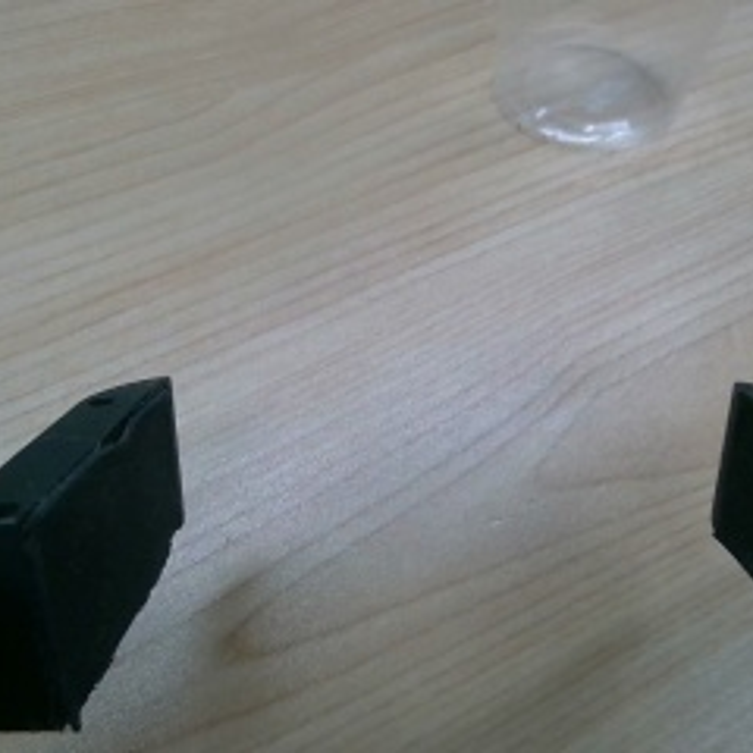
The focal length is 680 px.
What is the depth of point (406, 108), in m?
0.177
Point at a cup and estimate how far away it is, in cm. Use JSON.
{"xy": [600, 58], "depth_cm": 14.9}
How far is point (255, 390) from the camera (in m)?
0.131
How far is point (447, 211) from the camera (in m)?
0.157
